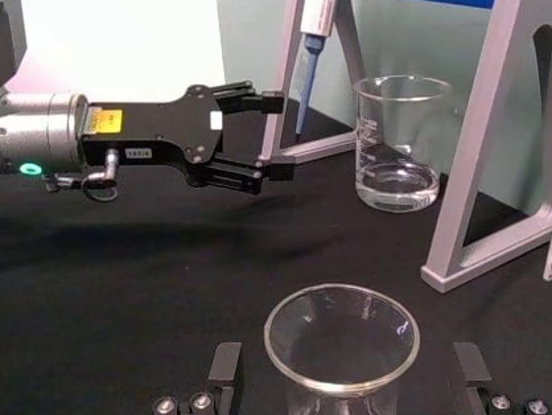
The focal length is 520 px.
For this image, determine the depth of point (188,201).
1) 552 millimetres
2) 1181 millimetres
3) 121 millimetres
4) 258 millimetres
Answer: 1
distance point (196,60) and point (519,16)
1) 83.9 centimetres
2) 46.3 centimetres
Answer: 1
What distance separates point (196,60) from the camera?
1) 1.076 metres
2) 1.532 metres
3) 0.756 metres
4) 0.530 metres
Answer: 1
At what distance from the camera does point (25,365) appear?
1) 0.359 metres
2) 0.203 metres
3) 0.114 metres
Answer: 1
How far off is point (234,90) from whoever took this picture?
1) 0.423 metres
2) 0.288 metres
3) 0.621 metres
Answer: 1
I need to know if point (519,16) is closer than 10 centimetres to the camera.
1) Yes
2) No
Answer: 2
